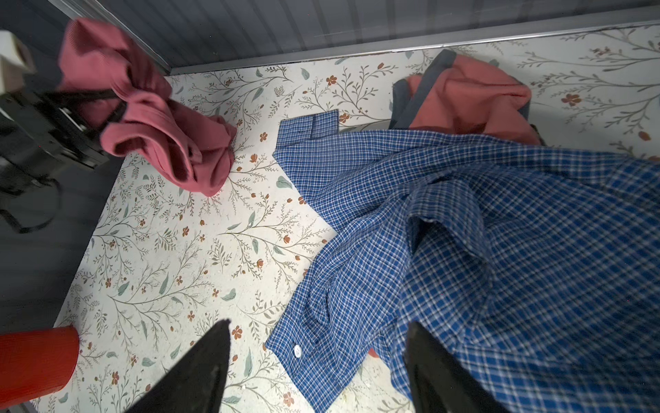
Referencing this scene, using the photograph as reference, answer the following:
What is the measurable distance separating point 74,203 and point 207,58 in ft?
1.422

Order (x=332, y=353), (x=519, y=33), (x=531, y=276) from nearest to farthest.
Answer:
(x=531, y=276)
(x=332, y=353)
(x=519, y=33)

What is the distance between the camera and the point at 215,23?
45.5cm

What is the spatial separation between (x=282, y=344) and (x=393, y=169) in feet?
0.785

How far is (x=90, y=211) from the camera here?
54.5 centimetres

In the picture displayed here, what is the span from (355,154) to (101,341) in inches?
21.60

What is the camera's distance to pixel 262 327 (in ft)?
1.032

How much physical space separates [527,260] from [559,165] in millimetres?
65

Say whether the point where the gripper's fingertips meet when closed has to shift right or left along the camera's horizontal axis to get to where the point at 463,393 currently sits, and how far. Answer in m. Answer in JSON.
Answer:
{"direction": "right", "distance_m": 0.041}

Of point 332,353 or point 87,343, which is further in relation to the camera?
point 87,343

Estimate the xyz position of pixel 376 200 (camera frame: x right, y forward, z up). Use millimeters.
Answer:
(66, 263, 2)

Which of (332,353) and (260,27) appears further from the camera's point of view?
(260,27)

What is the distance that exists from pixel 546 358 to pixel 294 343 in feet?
0.772

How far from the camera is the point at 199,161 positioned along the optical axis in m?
0.342

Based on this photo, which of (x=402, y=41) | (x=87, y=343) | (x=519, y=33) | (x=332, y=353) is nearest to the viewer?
(x=332, y=353)

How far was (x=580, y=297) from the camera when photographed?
13.3cm

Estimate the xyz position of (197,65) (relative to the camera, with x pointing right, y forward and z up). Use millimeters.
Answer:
(-304, 582, 320)

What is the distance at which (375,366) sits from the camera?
25.5cm

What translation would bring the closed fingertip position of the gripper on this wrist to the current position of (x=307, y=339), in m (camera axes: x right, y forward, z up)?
(-0.013, 0.175, -0.099)

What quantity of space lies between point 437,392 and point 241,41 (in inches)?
22.97

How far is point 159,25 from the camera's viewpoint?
0.499 m

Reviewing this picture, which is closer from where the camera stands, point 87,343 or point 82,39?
point 82,39

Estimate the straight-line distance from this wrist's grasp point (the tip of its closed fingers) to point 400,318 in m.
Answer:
0.076

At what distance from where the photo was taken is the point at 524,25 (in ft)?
0.983

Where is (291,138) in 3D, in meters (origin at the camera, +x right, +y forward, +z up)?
(-0.045, 0.372, 0.095)

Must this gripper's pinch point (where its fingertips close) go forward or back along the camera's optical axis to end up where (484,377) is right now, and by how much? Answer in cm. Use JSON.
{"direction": "forward", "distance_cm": 2.8}

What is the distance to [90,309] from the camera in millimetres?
457
